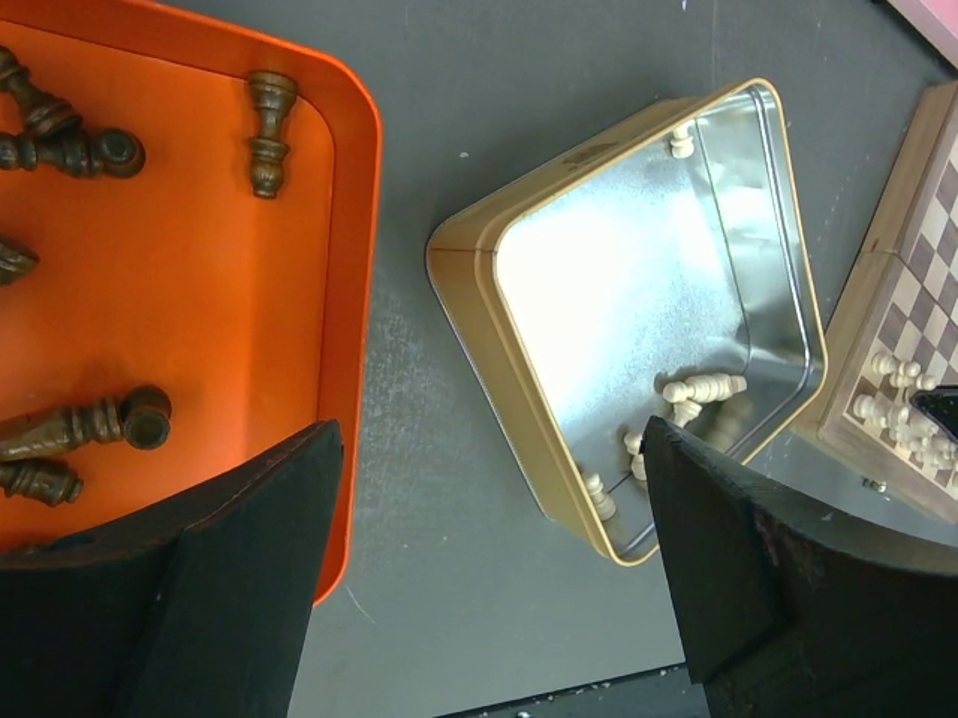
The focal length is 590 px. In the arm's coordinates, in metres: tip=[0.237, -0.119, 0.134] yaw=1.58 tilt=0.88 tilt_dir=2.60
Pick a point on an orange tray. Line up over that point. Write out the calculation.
Orange tray: at (181, 283)
Going straight down, the gripper lands at: (344, 369)
Error right in the picture ≈ -0.060 m
Error up in the picture ≈ 0.038 m
Picture right, in the arm's axes = (cos(yaw), sin(yaw)) = (cos(1.58), sin(1.58)) = (-0.009, 1.000)
Picture up, in the arm's axes = (-sin(yaw), cos(yaw)) = (-1.000, -0.009)
Move = error right · picture right + error up · picture up = -0.060 · (-0.009, 1.000) + 0.038 · (-1.000, -0.009) = (-0.037, -0.060) m
Target = tip + move = (0.237, -0.119) + (-0.037, -0.060) = (0.200, -0.179) m
Length of the move = √((-0.037)² + (-0.060)²) = 0.070 m
Lined up before the move (within 0.02 m)? 0.070 ≥ 0.02, so no
